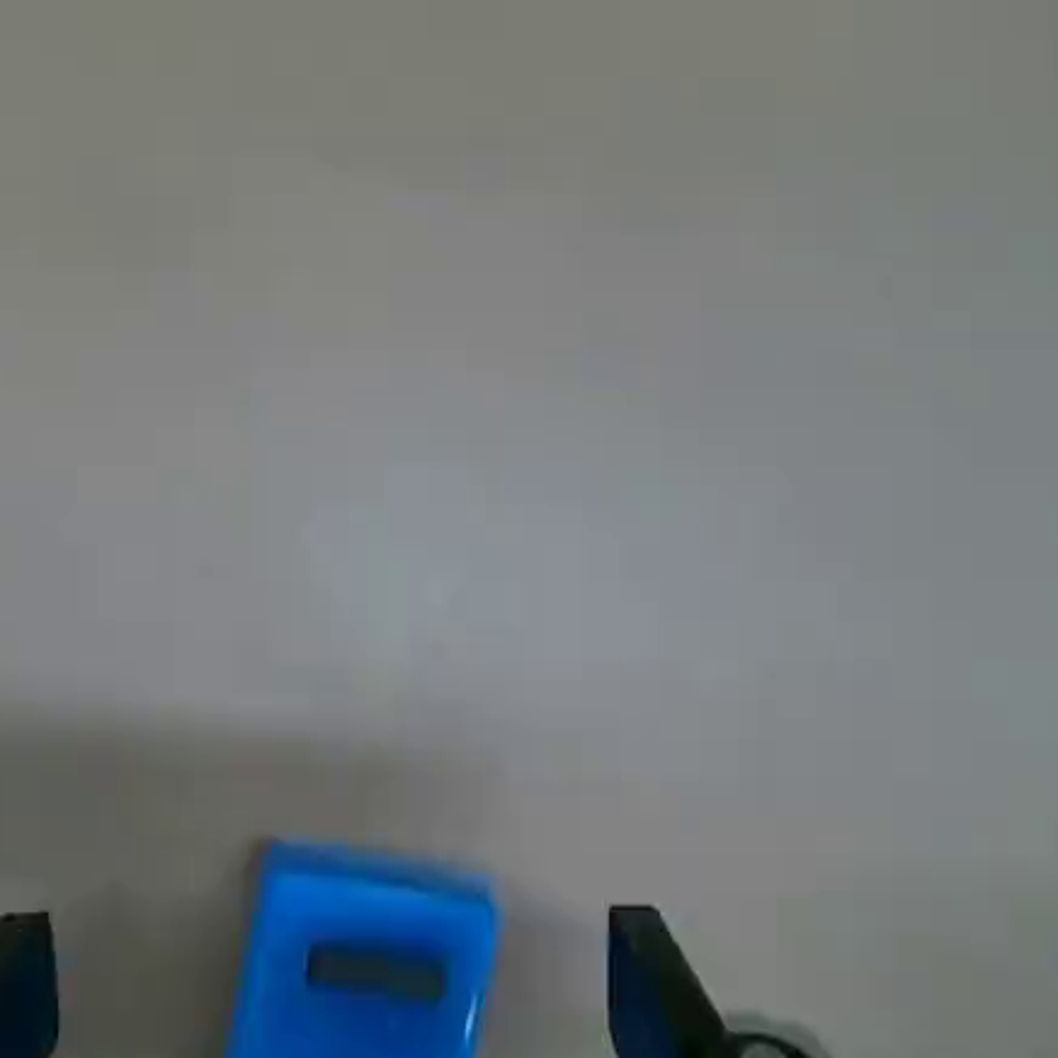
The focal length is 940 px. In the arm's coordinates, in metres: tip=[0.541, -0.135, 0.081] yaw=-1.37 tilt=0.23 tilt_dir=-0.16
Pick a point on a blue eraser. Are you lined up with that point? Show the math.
Blue eraser: at (370, 969)
Where the gripper would land: (334, 862)
Offset right in the image ~ 0.007 m
Offset up in the image ~ -0.021 m
Image right, in the arm's axes = (cos(yaw), sin(yaw)) = (cos(-1.37), sin(-1.37)) = (0.199, -0.980)
Image up, in the arm's axes = (-sin(yaw), cos(yaw)) = (0.980, 0.199)
Move = offset right * image right + offset up * image up = 0.007 * (0.199, -0.980) + (-0.021) * (0.980, 0.199) = (-0.019, -0.011) m
New position = tip + move = (0.541, -0.135) + (-0.019, -0.011) = (0.522, -0.146) m
Distance to move = sqrt((-0.019)**2 + (-0.011)**2) = 0.022 m
Lined up (within 0.02 m)? 0.022 >= 0.02, so no
